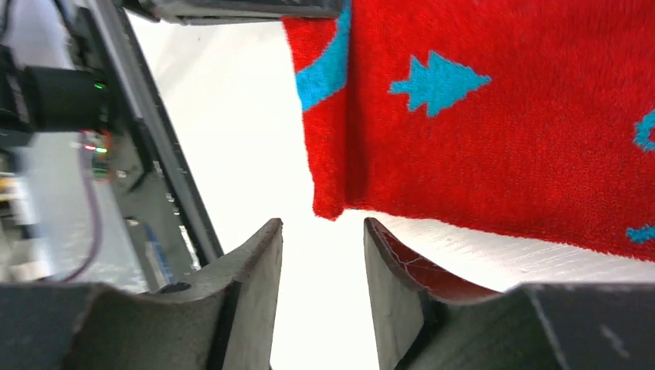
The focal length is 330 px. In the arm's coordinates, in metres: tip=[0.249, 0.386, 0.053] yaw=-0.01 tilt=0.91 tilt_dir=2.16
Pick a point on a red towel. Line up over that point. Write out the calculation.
Red towel: pixel (478, 99)
Going straight down, the gripper lands at: (358, 209)
Offset right in the picture ≈ 0.053 m
Offset up in the picture ≈ 0.054 m
Picture right, in the arm's axes = (cos(yaw), sin(yaw)) = (cos(-0.01), sin(-0.01)) = (1.000, -0.010)
Picture up, in the arm's axes = (-sin(yaw), cos(yaw)) = (0.010, 1.000)
Move = offset right × picture right + offset up × picture up = 0.053 × (1.000, -0.010) + 0.054 × (0.010, 1.000) = (0.054, 0.053) m
Goal = tip + move = (0.249, 0.386) + (0.054, 0.053) = (0.303, 0.439) m
Length of the move = √(0.054² + 0.053²) = 0.076 m
Lined up already (within 0.02 m)? 0.076 ≥ 0.02, so no
